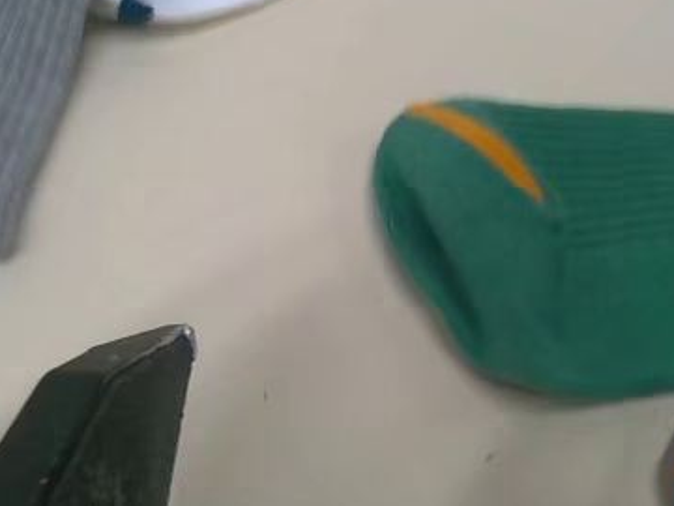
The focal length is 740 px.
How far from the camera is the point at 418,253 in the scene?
0.160m

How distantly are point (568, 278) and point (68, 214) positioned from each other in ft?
0.365

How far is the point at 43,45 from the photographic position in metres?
0.184

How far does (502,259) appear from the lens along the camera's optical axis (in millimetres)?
149

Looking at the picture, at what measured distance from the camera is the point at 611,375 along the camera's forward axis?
15.2 cm

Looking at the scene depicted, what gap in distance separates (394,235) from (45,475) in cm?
10.9

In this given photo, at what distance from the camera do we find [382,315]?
160 millimetres

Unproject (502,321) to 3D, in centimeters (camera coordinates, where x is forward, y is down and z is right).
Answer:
(14.9, 1.4, 3.4)

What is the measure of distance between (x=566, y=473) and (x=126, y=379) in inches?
3.94

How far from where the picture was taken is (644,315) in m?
0.157

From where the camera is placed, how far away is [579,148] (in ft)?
0.578

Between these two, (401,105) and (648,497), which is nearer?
(648,497)

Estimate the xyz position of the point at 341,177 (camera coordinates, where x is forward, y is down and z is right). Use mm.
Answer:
(182, -19, 1)

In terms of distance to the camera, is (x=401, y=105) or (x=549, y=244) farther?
(x=401, y=105)

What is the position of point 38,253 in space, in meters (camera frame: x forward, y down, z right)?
(0.163, 0.000, -0.064)

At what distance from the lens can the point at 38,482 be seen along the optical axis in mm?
62

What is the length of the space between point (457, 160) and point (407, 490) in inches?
2.77

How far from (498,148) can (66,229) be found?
0.322ft

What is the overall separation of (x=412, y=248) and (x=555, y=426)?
0.158ft

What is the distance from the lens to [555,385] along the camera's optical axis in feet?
0.489
